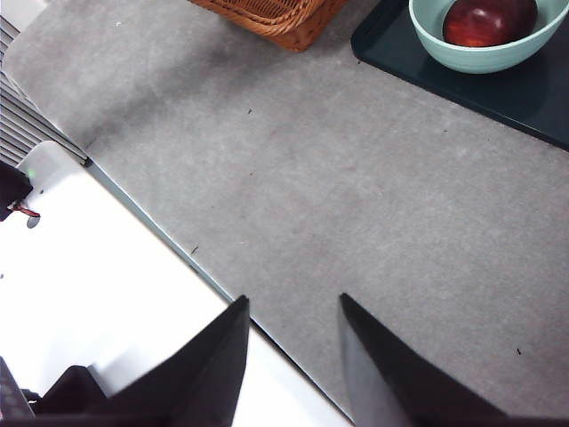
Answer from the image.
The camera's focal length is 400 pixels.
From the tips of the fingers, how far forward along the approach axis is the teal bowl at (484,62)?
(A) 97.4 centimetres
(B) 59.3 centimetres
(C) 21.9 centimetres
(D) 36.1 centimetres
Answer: C
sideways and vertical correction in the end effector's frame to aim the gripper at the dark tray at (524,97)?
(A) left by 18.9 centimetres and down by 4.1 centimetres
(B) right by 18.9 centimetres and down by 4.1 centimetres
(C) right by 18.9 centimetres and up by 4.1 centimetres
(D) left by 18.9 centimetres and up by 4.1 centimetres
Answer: C
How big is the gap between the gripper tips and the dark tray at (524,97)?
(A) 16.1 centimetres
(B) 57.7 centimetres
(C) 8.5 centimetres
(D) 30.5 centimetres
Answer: D
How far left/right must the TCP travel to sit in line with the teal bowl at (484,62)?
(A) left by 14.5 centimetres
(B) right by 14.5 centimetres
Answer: B
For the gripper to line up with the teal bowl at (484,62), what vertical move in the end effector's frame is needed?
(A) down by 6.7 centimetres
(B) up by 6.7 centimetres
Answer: B
